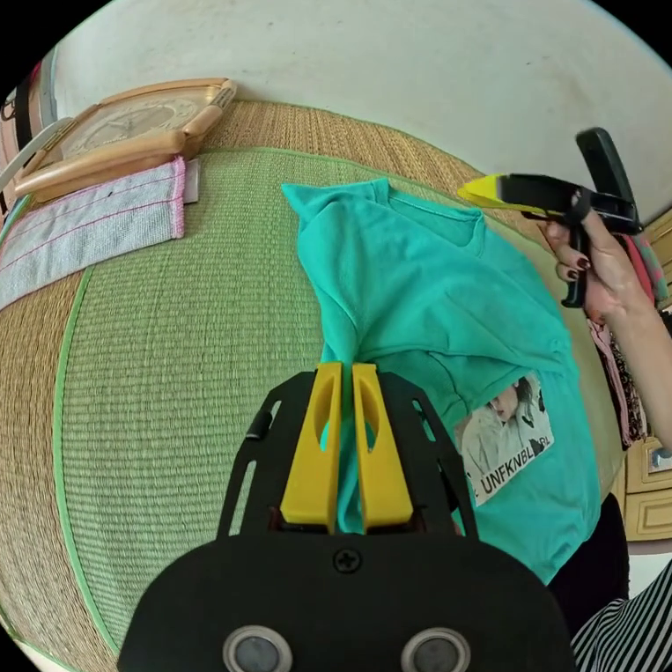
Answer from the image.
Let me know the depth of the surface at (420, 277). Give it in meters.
I'd say 0.387 meters.
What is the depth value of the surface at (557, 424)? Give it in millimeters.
402 millimeters or so.
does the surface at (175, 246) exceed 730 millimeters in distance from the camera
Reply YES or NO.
NO
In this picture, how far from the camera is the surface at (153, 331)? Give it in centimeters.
It's about 25.8 centimeters away.
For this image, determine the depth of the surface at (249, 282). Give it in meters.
Roughly 0.326 meters from the viewpoint.
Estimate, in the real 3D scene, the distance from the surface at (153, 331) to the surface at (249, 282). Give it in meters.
About 0.140 meters apart.
